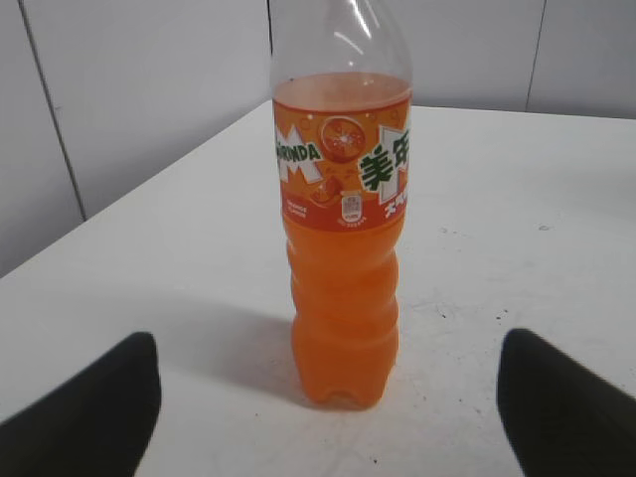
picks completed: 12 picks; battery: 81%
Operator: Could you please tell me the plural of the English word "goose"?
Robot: Geese.
Operator: What distance is there between the surface at (512,318) and the bottle at (344,248) (cm)? Reply in plain English.
Robot: The vector from the surface at (512,318) to the bottle at (344,248) has a length of 16.4 cm.
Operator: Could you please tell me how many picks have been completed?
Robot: 12 picks have been completed.
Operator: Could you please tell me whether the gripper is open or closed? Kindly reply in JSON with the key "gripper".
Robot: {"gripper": "open"}
Operator: As seen in the photo, which lies farther from the camera: the surface at (512,318) or the bottle at (344,248)? Reply in plain English.
Robot: Of the two, the surface at (512,318) and the bottle at (344,248), the farther is the surface at (512,318).
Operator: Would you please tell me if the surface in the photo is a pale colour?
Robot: Yes, it's pale.
Operator: Range to the surface at (208,231) (cm)? Reply in plain English.
Robot: The surface at (208,231) appears at a camera distance of 42.0 cm.
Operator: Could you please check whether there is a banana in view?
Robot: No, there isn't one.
